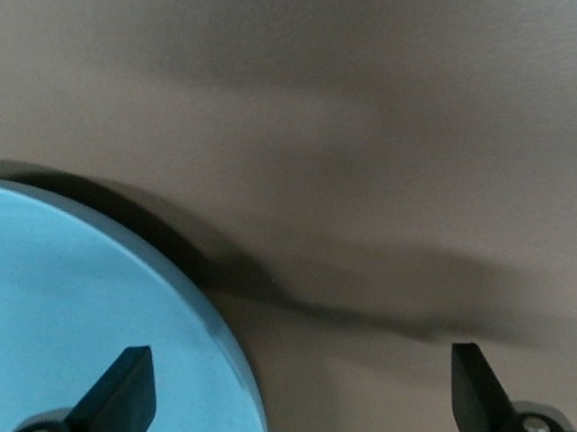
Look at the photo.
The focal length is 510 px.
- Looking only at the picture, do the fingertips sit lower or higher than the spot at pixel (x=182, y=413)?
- higher
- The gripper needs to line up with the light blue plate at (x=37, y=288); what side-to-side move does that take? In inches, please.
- left 4.2 in
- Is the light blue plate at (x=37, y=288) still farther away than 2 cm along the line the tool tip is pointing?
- yes
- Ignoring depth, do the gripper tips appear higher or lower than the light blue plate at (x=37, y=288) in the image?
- lower
